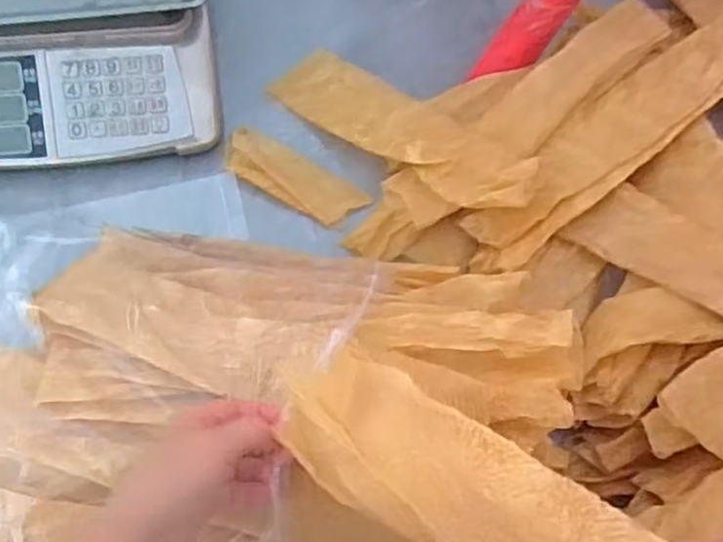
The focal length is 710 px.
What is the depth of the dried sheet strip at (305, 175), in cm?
73.3
